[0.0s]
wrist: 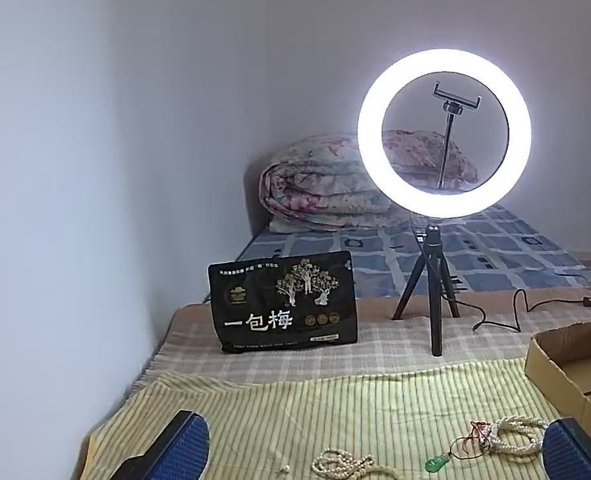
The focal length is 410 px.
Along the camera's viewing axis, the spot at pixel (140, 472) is 7.8 centimetres out.
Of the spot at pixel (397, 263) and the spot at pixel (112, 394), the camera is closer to the spot at pixel (112, 394).
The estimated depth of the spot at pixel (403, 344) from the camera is 63.0 centimetres.
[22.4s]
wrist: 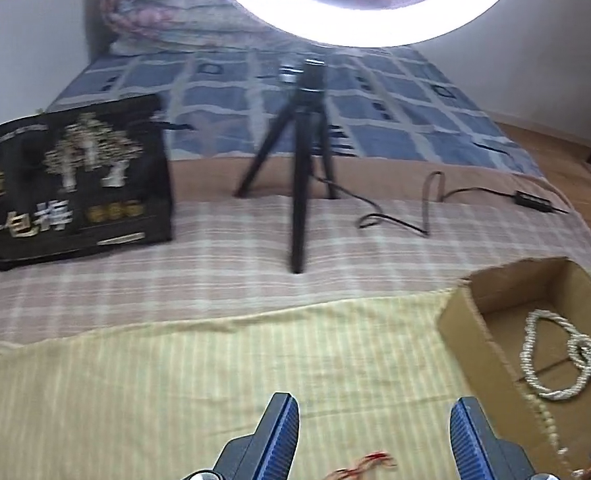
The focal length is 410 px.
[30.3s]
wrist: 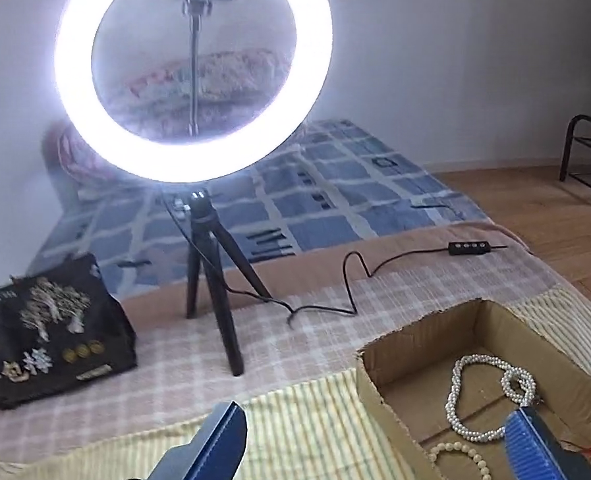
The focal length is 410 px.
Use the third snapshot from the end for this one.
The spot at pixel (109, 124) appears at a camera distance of 57.7 centimetres.
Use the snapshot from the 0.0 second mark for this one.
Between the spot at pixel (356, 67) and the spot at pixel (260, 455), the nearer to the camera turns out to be the spot at pixel (260, 455).
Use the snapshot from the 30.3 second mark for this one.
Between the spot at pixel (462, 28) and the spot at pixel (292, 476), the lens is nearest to the spot at pixel (292, 476).
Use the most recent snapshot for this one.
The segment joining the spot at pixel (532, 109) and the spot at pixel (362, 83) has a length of 93.4 centimetres.
